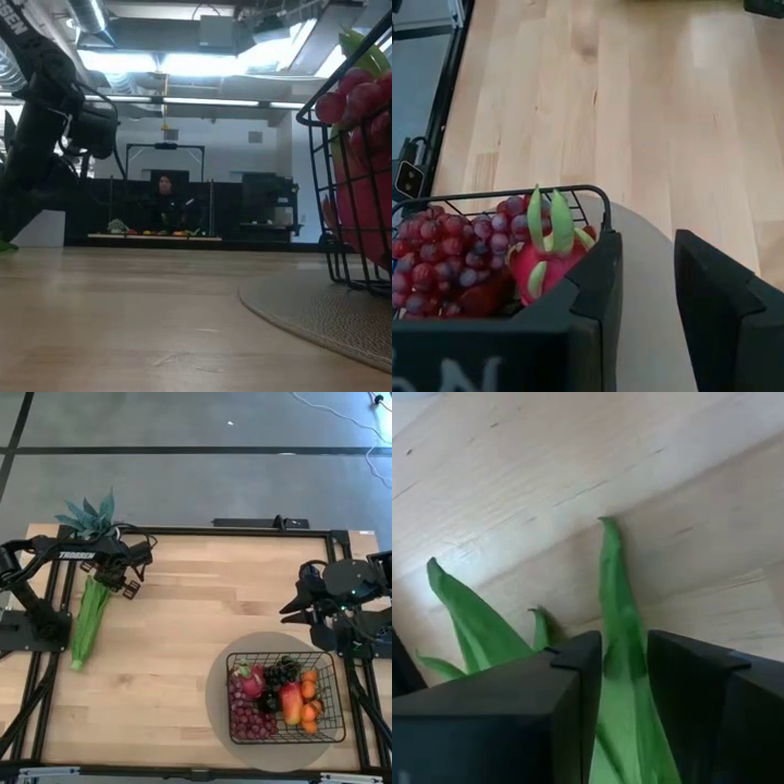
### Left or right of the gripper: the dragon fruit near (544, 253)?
Left.

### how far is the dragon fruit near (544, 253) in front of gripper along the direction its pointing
166 mm.

